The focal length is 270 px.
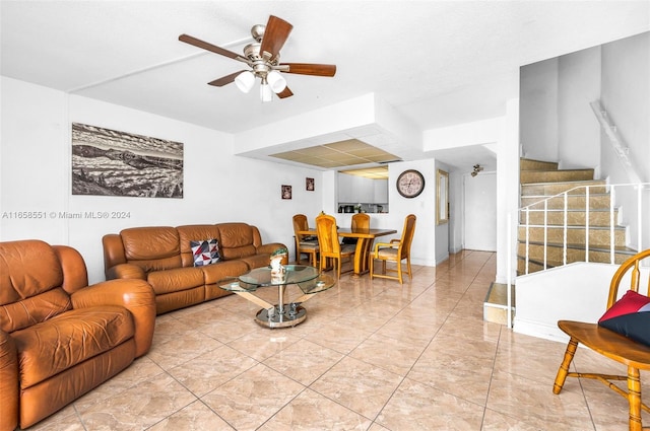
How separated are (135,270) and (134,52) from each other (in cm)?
204

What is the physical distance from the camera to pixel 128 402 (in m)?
1.61

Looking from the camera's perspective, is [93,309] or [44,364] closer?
[44,364]

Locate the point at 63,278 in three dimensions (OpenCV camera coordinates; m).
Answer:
(-2.08, 0.50, 2.17)

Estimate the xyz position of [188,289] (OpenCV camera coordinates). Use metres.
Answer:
(-1.57, 0.85, 3.12)

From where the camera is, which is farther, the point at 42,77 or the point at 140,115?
the point at 140,115

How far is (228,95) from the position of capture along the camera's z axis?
3.23 meters

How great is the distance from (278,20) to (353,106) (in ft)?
6.27

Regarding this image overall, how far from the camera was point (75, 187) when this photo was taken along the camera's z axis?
10.4 ft

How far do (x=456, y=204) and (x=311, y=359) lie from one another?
6.25 m

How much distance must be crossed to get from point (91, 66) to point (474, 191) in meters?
7.50

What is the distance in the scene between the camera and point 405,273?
4.89 meters

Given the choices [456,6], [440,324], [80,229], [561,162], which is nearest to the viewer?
[456,6]

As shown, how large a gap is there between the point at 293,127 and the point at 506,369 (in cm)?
355

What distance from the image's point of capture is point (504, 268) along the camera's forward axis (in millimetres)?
3619

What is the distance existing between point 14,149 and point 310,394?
3.72 metres

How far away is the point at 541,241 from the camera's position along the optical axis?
3012 millimetres

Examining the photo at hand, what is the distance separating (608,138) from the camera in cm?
303

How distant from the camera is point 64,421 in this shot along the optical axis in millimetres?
1468

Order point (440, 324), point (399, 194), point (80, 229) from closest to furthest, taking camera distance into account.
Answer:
point (440, 324), point (80, 229), point (399, 194)

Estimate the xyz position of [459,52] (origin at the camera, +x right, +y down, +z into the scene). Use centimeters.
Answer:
(113, -137, 229)

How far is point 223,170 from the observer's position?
4.73 metres

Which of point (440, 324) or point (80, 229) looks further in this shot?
point (80, 229)
